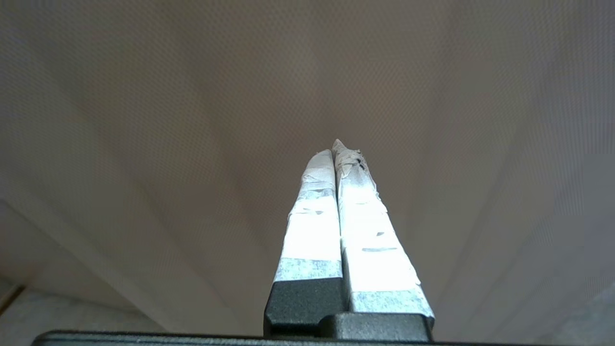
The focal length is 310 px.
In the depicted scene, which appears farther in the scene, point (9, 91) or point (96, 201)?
point (96, 201)

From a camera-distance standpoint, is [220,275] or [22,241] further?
[22,241]

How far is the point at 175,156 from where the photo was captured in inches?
12.95

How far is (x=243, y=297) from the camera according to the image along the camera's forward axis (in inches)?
22.75

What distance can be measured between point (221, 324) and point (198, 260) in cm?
30.5

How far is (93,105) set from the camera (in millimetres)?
296

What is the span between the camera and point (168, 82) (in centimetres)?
26.2

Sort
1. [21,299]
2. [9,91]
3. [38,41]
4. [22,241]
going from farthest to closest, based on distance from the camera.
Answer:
[21,299], [22,241], [9,91], [38,41]

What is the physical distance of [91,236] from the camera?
0.525 meters

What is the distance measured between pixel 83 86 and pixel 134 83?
5.7 centimetres

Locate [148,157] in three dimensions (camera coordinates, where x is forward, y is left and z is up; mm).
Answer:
(337, 177, 19)

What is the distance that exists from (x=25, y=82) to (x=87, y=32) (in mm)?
116

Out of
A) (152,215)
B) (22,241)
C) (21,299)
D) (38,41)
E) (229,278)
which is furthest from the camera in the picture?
(21,299)

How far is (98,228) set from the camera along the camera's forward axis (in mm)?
496

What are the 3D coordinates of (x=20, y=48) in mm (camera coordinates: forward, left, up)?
(265, 251, 110)

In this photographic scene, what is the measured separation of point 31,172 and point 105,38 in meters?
0.299

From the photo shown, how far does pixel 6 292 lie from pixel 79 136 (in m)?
1.008

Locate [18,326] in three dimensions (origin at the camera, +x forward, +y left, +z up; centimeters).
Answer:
(91.9, 87.3, -45.2)

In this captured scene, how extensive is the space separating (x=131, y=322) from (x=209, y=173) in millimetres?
811

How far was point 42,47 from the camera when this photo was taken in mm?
258

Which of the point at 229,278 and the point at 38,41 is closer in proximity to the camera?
the point at 38,41

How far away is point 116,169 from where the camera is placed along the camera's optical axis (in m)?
0.367

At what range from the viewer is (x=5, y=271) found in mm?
861
